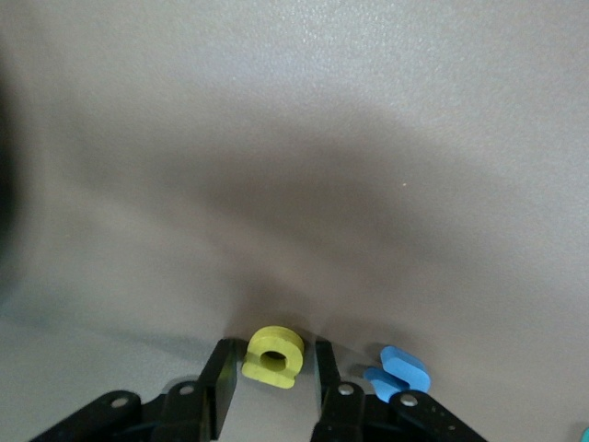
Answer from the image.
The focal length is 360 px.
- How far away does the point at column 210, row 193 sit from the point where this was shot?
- 134 mm.
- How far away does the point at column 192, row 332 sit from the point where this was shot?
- 155 mm.
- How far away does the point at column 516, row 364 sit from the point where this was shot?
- 153 mm.
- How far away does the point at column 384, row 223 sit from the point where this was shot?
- 134 mm.
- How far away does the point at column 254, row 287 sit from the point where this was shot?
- 146 mm.
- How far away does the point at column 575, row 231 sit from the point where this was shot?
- 132 mm.
